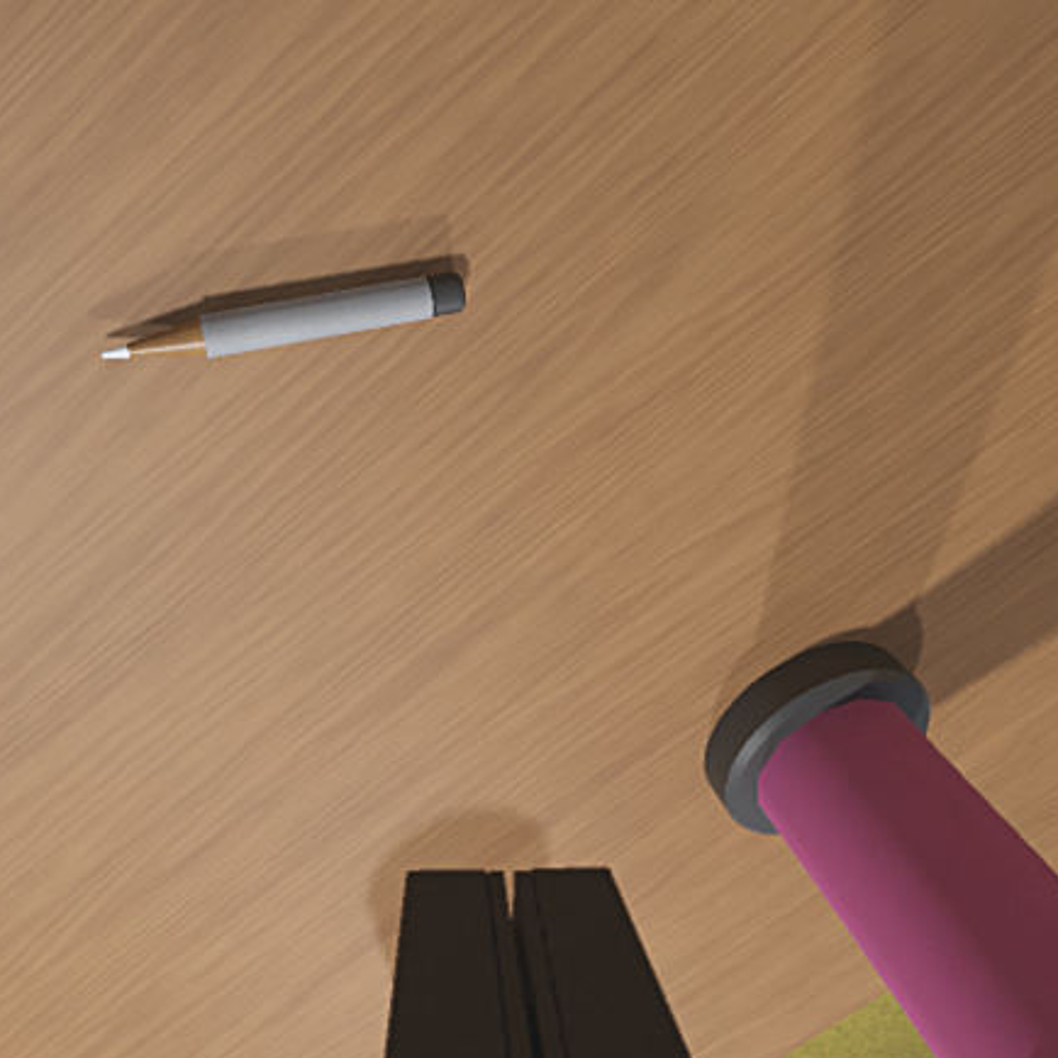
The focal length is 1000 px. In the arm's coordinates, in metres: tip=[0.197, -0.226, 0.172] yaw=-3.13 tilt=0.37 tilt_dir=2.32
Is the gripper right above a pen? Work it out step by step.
Pen: pixel (305, 318)
Where the gripper would land: (266, 338)
Error right in the image: about 0.010 m
Error up in the image: about 0.004 m
Image right, in the arm's axes = (cos(yaw), sin(yaw)) = (cos(-3.13), sin(-3.13)) = (-1.000, -0.012)
Image up, in the arm's axes = (-sin(yaw), cos(yaw)) = (0.012, -1.000)
Move = error right * image right + error up * image up = 0.010 * (-1.000, -0.012) + 0.004 * (0.012, -1.000) = (-0.010, -0.004) m
Target = tip + move = (0.197, -0.226) + (-0.010, -0.004) = (0.187, -0.230) m
Distance to move = sqrt((-0.010)^2 + (-0.004)^2) = 0.011 m
Lined up (within 0.02 m)? 0.011 < 0.02, so yes
